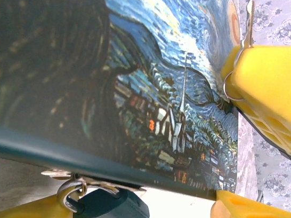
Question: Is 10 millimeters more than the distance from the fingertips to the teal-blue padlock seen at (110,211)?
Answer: No.

